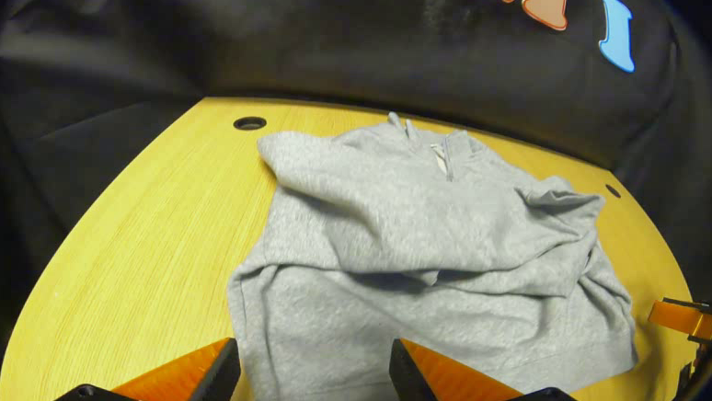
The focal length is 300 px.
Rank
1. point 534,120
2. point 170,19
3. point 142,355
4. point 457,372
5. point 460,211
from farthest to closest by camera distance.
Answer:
point 534,120 > point 170,19 > point 460,211 > point 142,355 > point 457,372

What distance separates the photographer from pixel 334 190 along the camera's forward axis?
0.24 m

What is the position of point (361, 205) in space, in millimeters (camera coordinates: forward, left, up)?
(222, -4, -4)

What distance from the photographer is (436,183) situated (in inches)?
11.80

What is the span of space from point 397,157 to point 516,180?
0.19 m

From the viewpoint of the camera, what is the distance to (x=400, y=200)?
23.3 cm

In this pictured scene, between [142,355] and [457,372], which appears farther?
[142,355]

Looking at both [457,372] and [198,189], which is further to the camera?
[198,189]

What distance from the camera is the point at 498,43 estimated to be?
1.454ft

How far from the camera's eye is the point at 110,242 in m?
0.21

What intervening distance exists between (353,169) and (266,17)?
1.185 feet

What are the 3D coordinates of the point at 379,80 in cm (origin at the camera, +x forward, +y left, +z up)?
(52.0, -5.0, 26.0)

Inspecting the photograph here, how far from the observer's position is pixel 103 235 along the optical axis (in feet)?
0.71

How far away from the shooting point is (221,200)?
0.949 ft

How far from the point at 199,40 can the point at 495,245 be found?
0.56 metres

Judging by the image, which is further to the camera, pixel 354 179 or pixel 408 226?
pixel 354 179

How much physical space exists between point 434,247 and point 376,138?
242 mm

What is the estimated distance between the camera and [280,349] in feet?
0.56

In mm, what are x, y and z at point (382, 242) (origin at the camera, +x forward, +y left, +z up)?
(203, -19, -33)

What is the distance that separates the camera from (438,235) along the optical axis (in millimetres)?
217

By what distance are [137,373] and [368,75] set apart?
1.921 ft

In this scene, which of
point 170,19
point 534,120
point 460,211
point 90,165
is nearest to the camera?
point 460,211

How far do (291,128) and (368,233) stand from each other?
0.31m
